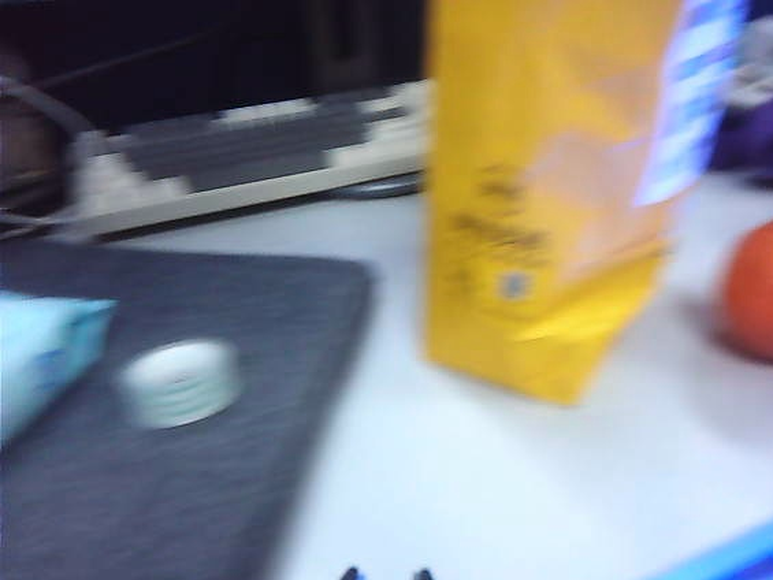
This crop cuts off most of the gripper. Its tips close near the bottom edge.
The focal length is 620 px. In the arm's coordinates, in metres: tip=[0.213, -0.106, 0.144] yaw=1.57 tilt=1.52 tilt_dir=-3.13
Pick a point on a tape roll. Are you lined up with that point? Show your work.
Tape roll: pixel (178, 383)
Spot straight below the gripper: below the image
Gap right in the image ≈ -0.125 m
Gap up in the image ≈ 0.169 m
Image right, in the arm's axes = (cos(yaw), sin(yaw)) = (cos(1.57), sin(1.57)) = (0.001, 1.000)
Image up, in the arm's axes = (-sin(yaw), cos(yaw)) = (-1.000, 0.001)
Move = gap right · image right + gap up · image up = -0.125 · (0.001, 1.000) + 0.169 · (-1.000, 0.001) = (-0.169, -0.125) m
Target = tip + move = (0.213, -0.106) + (-0.169, -0.125) = (0.044, -0.231) m
Length of the move = √((-0.169)² + (-0.125)²) = 0.210 m
Lined up (within 0.02 m)? 0.210 ≥ 0.02, so no
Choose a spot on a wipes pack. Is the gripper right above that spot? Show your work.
Wipes pack: pixel (43, 359)
Spot straight below the gripper: below the image
Gap right in the image ≈ -0.187 m
Gap up in the image ≈ 0.175 m
Image right, in the arm's axes = (cos(yaw), sin(yaw)) = (cos(1.57), sin(1.57)) = (0.001, 1.000)
Image up, in the arm's axes = (-sin(yaw), cos(yaw)) = (-1.000, 0.001)
Move = gap right · image right + gap up · image up = -0.187 · (0.001, 1.000) + 0.175 · (-1.000, 0.001) = (-0.175, -0.187) m
Target = tip + move = (0.213, -0.106) + (-0.175, -0.187) = (0.038, -0.293) m
Length of the move = √((-0.175)² + (-0.187)²) = 0.256 m
Lined up (within 0.02 m)? 0.256 ≥ 0.02, so no
